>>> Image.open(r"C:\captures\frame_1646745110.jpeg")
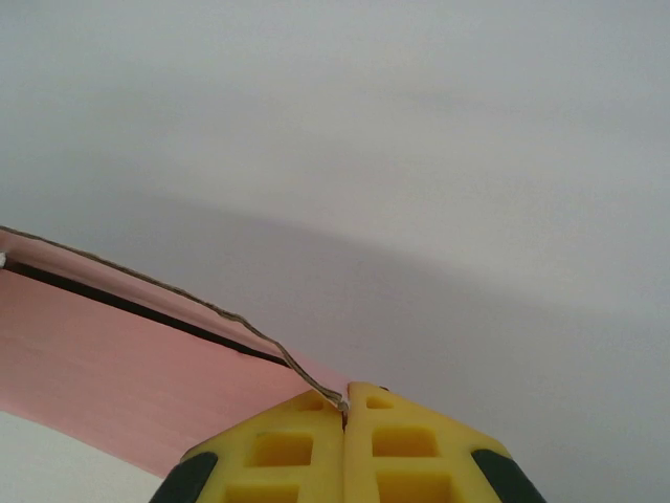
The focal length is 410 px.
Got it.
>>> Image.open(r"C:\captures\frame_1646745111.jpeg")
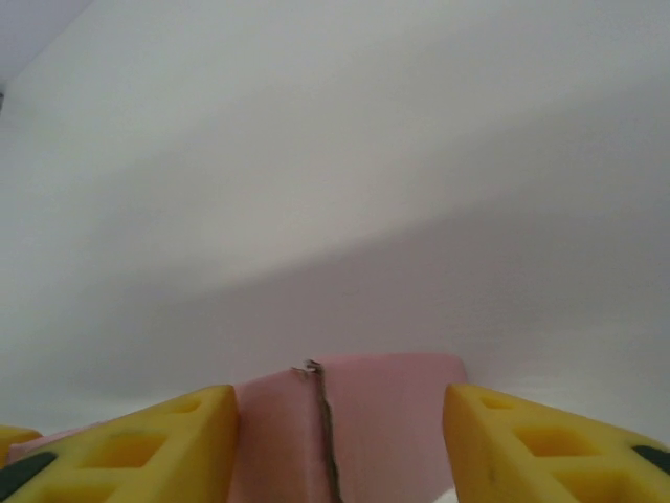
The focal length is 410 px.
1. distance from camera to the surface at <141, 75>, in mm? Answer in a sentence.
It's 379 mm away.
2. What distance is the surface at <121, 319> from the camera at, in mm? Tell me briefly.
302 mm from the camera.
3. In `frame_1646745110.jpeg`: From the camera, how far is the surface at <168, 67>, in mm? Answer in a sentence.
It's about 377 mm away.
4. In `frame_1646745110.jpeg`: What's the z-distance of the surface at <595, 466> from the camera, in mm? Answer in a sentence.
I'd say 179 mm.
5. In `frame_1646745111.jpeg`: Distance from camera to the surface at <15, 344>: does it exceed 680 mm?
nope
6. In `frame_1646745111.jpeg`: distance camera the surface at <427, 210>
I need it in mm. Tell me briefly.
190 mm.
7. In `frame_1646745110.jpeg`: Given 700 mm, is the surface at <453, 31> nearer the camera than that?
yep
